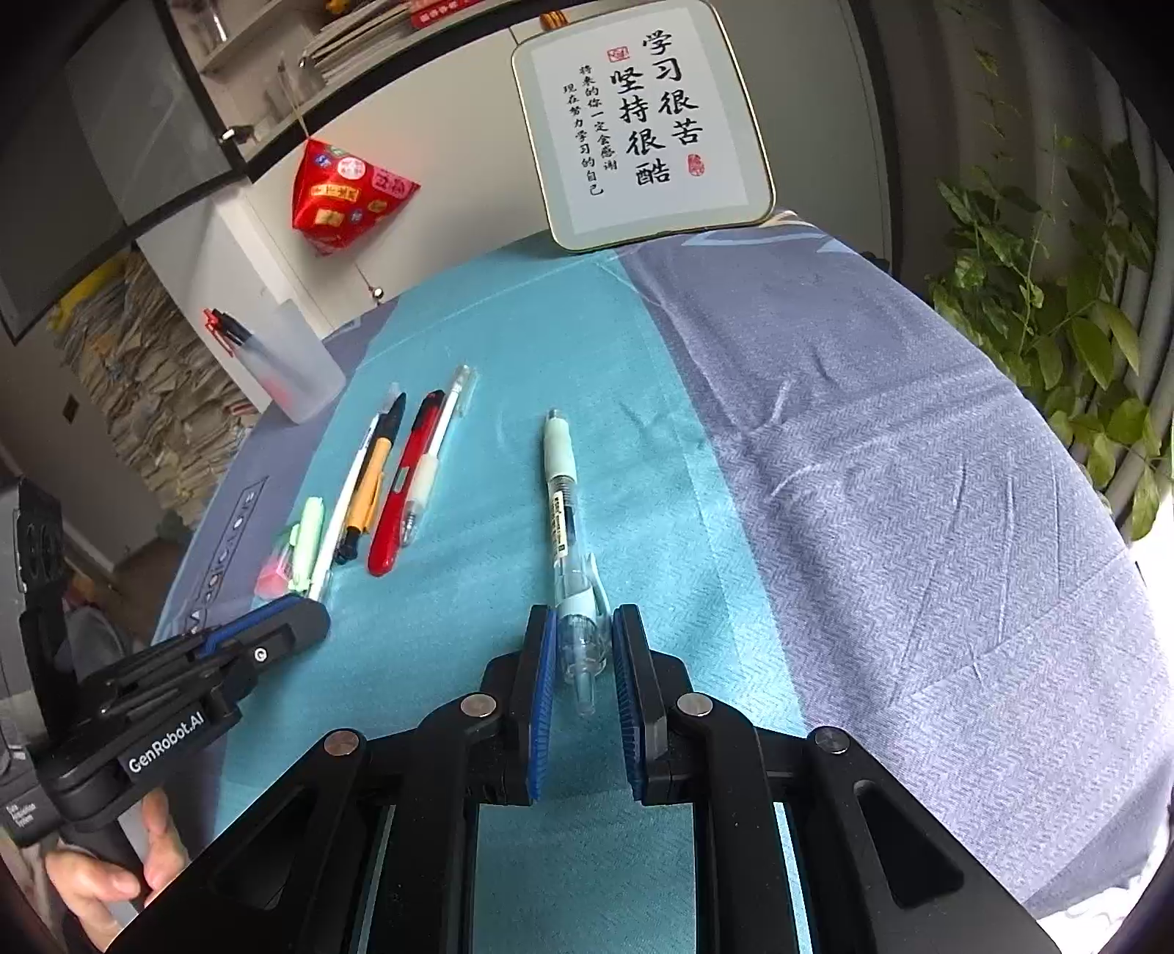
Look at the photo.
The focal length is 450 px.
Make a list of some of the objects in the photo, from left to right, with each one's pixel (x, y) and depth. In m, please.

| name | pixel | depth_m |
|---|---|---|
| translucent plastic pen cup | [285, 356] | 0.304 |
| green highlighter | [306, 536] | 0.206 |
| orange and black pen | [364, 500] | 0.216 |
| red pen | [384, 548] | 0.186 |
| white clear pen | [455, 403] | 0.247 |
| white clear pen | [582, 634] | 0.126 |

